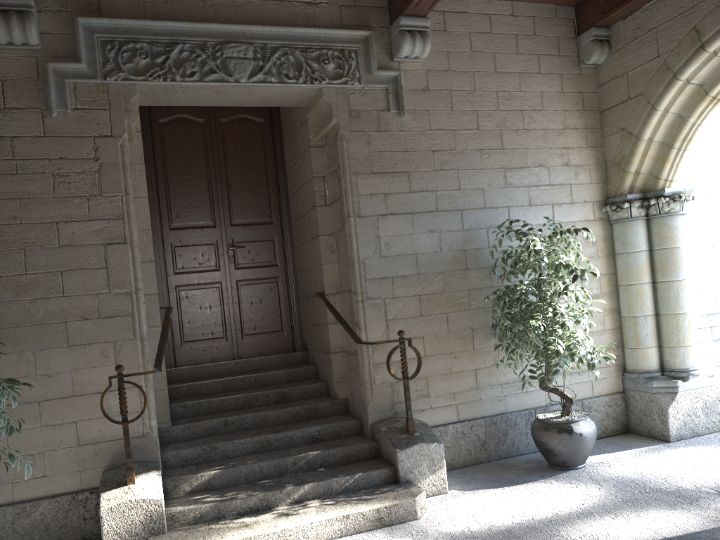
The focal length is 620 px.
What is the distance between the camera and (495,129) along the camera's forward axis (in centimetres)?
431

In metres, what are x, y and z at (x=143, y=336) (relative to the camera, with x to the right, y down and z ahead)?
(-1.23, 0.21, 3.53)

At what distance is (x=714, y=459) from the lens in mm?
3806

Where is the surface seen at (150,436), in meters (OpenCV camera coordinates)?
(-1.19, 0.78, 3.52)

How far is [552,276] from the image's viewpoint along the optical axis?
3.84m

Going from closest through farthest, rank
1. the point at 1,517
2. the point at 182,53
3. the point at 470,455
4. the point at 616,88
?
the point at 1,517
the point at 182,53
the point at 470,455
the point at 616,88

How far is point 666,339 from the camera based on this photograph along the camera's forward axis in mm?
4400

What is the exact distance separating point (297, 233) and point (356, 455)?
1.86 metres

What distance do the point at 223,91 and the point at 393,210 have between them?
1.28 m

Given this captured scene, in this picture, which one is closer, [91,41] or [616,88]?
[91,41]

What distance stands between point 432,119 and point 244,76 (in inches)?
49.7

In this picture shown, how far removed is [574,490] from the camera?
3510mm

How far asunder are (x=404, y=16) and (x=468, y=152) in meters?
0.96

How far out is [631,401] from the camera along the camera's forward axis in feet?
14.9

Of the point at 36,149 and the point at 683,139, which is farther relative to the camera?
the point at 683,139

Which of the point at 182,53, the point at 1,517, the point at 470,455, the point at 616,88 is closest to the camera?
the point at 1,517

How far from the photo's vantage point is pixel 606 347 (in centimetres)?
458

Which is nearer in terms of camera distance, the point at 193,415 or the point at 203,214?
the point at 193,415

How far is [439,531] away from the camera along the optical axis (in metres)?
3.11

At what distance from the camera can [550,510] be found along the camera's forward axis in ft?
10.7

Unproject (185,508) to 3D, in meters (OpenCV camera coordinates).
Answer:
(-0.90, 1.08, 3.22)

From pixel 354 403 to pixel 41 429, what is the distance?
1.88 metres

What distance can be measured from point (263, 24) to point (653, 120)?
263 cm
